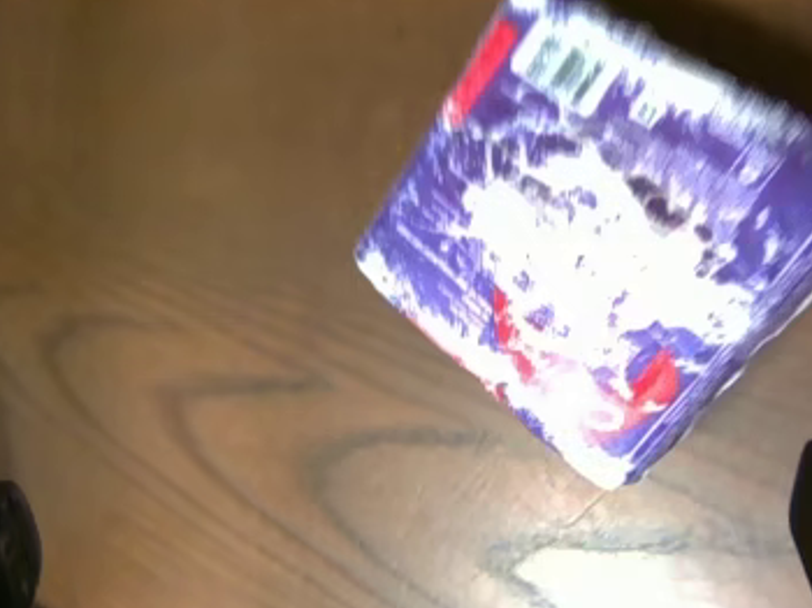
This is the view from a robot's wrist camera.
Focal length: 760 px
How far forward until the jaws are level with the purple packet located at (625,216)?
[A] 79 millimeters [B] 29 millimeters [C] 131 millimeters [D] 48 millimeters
[C]
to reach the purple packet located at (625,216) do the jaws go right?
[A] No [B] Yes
[B]
